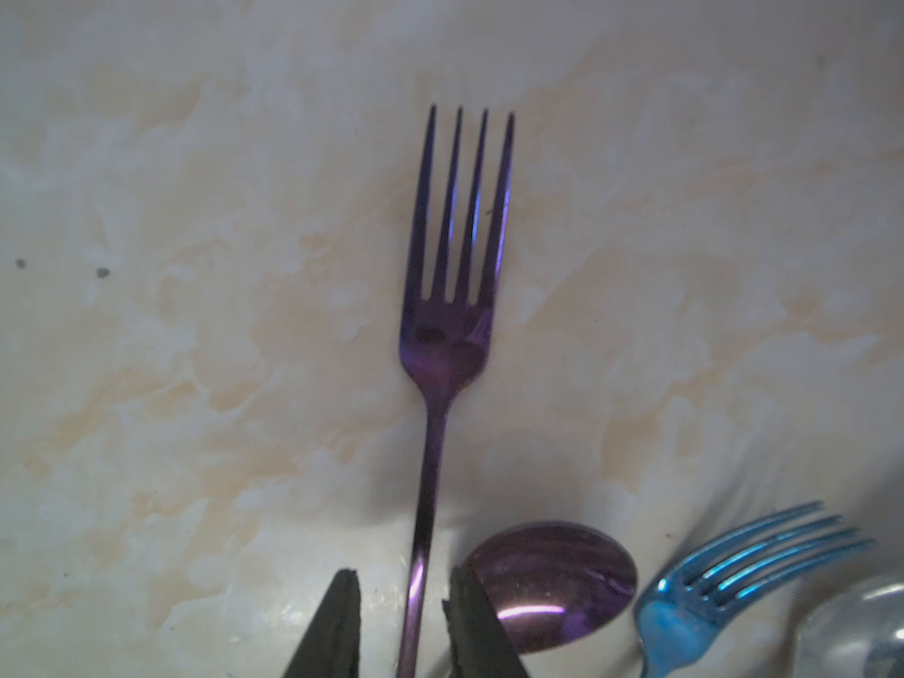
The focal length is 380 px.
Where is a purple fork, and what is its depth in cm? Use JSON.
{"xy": [453, 329], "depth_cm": 10.0}
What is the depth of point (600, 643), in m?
0.112
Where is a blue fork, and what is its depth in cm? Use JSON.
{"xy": [725, 581], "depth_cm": 10.7}
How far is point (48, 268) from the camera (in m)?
0.106
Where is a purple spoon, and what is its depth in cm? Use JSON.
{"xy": [549, 587], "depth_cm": 9.6}
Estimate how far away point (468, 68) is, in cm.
9.5
